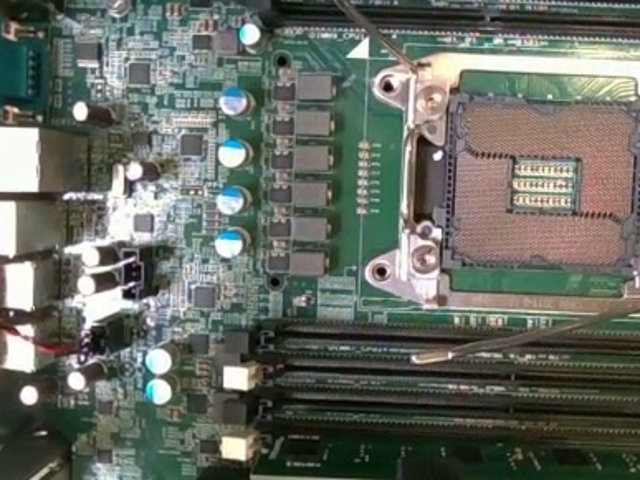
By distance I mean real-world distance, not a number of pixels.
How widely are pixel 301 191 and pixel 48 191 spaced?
0.07m

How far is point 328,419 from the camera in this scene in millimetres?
201

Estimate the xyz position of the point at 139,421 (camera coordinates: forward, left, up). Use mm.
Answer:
(210, 56, -57)

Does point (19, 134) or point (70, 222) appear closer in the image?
point (19, 134)

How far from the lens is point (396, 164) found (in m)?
0.19

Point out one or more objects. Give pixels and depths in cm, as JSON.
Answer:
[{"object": "ram", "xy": [597, 465], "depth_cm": 17.6}, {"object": "open CPU socket", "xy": [548, 184], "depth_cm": 18.8}]

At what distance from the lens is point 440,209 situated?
192mm

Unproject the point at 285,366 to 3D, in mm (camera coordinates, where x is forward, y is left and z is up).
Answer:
(199, 10, -38)

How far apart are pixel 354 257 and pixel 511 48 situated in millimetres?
78

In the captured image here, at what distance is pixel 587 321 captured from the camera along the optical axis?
17.0 centimetres

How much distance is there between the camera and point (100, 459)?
212mm

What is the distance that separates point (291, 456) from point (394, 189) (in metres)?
0.08

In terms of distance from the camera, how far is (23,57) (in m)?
0.20

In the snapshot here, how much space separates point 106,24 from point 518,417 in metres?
0.17

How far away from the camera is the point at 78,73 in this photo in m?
0.20

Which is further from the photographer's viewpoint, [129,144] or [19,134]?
[129,144]

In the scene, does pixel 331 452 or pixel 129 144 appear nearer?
pixel 331 452

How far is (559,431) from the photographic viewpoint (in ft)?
0.63
